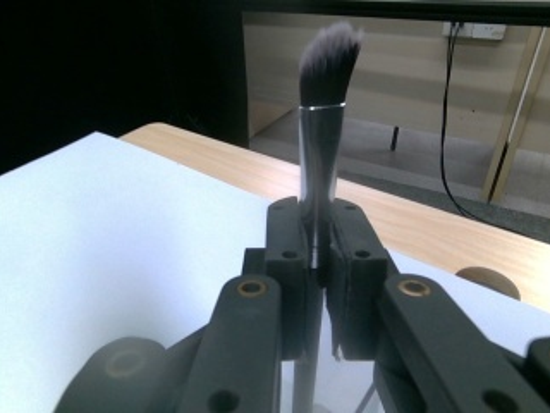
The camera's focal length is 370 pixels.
How far back from the lens is pixel <511, 85> (inches)? Roughly is fine. Use a full sentence.
=> The scene depth at pixel <511, 85> is 45 in.
What's the camera's distance to pixel <480, 59> (inches)? Roughly is fine. Use a full sentence.
=> The camera sees pixel <480, 59> at a depth of 45 in.
Which object has the greater depth, pixel <356, 21> or pixel <416, 164>? Use a full sentence.
=> For pixel <356, 21> versus pixel <416, 164>, the deeper object is pixel <416, 164>.
